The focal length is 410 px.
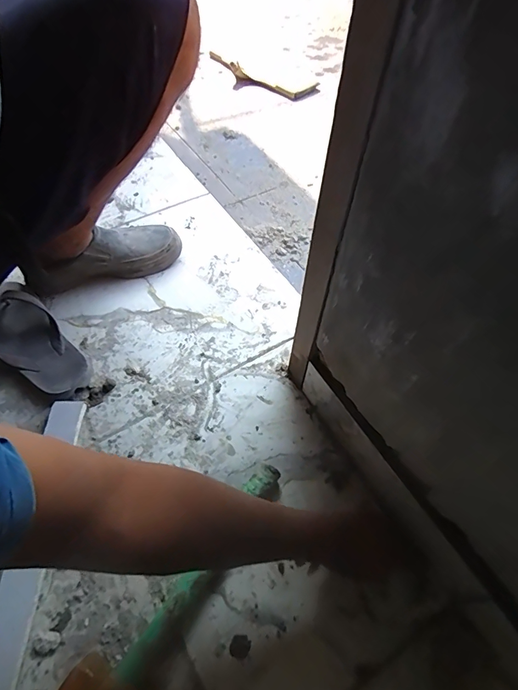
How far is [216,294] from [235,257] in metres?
0.096

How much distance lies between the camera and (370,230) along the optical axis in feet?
1.066

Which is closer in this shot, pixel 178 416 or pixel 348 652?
pixel 348 652

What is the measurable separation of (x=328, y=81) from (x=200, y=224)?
0.881 metres

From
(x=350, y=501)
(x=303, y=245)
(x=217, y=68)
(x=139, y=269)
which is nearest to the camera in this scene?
(x=350, y=501)

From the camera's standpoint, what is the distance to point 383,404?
1.377ft

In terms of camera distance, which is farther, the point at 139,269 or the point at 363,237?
the point at 139,269

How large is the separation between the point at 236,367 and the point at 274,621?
335mm

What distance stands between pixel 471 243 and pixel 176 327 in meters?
0.508

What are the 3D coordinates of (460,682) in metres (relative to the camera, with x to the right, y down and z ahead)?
(0.214, 0.359, 0.431)

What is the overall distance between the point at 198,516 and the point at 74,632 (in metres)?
0.255

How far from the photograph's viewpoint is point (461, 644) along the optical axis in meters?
0.447

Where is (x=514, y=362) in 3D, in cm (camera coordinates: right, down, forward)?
(17.0, 1.1, 26.9)

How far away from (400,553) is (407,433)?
0.194 metres

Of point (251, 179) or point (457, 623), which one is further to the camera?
point (251, 179)

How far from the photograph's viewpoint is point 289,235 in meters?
0.874

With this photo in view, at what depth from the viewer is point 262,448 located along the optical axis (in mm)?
567

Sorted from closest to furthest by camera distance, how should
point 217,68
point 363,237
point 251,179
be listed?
point 363,237 < point 251,179 < point 217,68

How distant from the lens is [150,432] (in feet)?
1.895

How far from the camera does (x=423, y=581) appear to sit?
482 millimetres

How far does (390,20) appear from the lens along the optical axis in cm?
23.4

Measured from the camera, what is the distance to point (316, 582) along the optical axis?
486 mm

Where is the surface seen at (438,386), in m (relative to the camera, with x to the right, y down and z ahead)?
(0.147, 0.034, 0.331)
